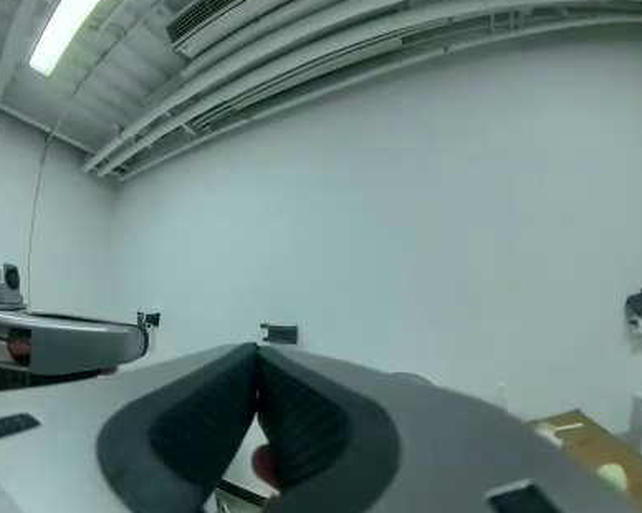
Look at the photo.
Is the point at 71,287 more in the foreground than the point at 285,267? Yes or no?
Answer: No.
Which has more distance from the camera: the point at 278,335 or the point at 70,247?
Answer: point at 70,247
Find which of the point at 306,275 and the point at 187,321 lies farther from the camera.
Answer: point at 187,321
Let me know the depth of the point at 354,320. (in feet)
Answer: 3.9
